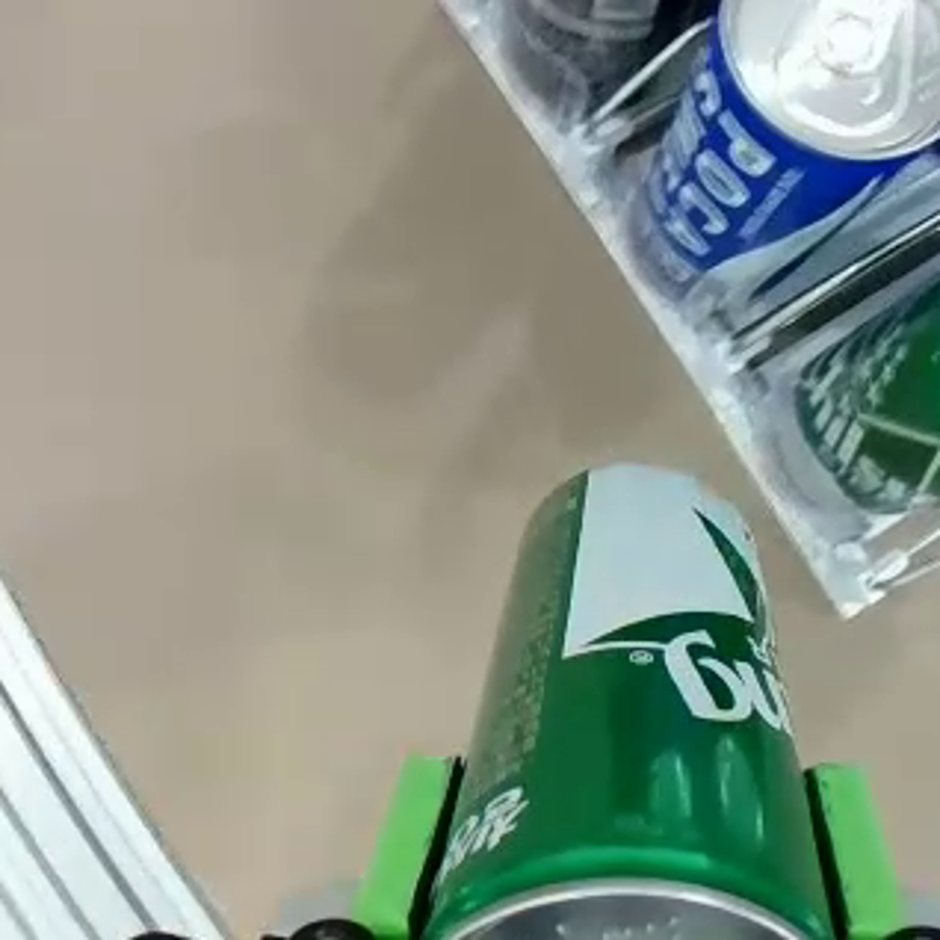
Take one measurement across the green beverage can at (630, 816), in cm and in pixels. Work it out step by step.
Physical size ≈ 4.3 cm
Edge pixels: (462, 779), (820, 858)
Size in the image = √((820 − 462)² + (858 − 779)²) = 367 px
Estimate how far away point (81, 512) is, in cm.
30.8
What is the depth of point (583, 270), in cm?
32.8
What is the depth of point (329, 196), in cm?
32.0
